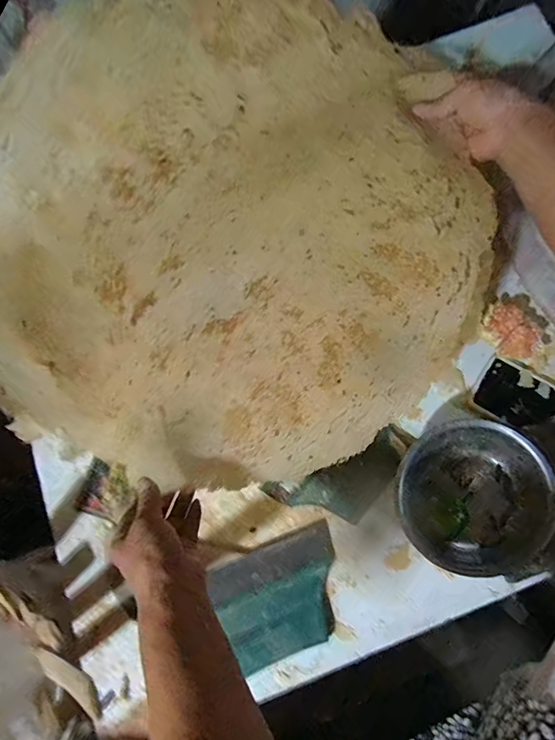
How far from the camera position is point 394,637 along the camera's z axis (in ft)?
1.441

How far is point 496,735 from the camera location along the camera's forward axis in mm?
207

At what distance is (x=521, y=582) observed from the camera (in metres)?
0.437

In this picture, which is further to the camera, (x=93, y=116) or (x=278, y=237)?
(x=93, y=116)

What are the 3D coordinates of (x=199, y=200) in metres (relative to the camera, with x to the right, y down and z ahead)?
(-0.089, -0.197, 0.547)

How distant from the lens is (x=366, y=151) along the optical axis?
472 mm

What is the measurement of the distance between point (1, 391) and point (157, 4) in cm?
45.3

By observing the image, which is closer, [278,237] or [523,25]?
[278,237]

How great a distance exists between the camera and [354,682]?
17.95 inches

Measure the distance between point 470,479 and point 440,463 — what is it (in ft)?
0.134

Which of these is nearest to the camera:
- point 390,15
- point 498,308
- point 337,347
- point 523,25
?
point 337,347

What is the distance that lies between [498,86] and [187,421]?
1.512 ft

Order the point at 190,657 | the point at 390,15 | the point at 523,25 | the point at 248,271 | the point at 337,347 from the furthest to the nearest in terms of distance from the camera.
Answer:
the point at 390,15, the point at 523,25, the point at 248,271, the point at 337,347, the point at 190,657

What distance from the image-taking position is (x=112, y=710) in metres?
0.444

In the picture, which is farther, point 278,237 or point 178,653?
point 278,237

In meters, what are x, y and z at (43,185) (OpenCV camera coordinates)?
(-0.293, -0.226, 0.599)

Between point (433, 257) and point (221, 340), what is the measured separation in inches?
9.26

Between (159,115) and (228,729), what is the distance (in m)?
0.639

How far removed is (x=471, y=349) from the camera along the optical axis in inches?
21.27

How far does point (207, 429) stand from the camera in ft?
1.451

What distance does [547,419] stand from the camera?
0.483 m

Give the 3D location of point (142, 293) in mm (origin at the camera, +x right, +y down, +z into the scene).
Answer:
(-156, -83, 530)

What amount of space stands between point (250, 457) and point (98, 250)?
1.131ft
